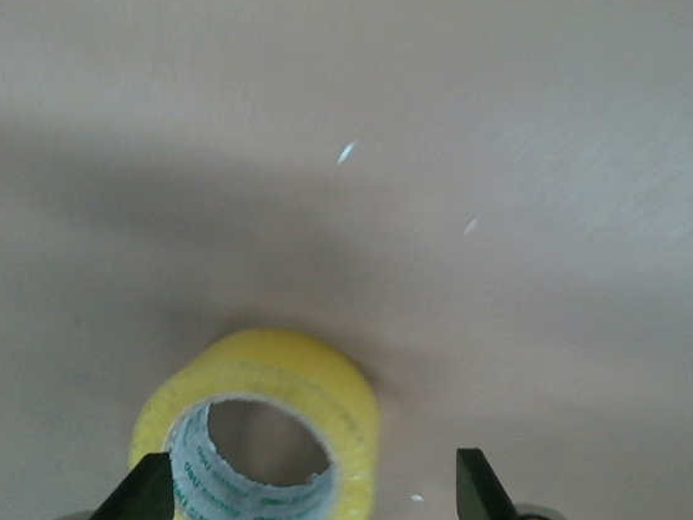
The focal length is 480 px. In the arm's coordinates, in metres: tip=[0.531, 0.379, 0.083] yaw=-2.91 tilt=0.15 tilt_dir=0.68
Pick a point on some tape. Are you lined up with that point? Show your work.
Tape: pixel (319, 389)
Spot straight below the gripper: (329, 420)
Gap right in the picture ≈ -0.004 m
Gap up in the picture ≈ 0.011 m
Picture right, in the arm's axes = (cos(yaw), sin(yaw)) = (cos(-2.91), sin(-2.91)) = (-0.973, -0.230)
Picture up, in the arm's axes = (-sin(yaw), cos(yaw)) = (0.230, -0.973)
Move = gap right × picture right + gap up × picture up = -0.004 × (-0.973, -0.230) + 0.011 × (0.230, -0.973) = (0.006, -0.010) m
Target = tip + move = (0.531, 0.379) + (0.006, -0.010) = (0.537, 0.369) m
Distance to move = √(0.006² + (-0.010)²) = 0.012 m
Lined up (within 0.02 m)? 0.012 < 0.02, so yes
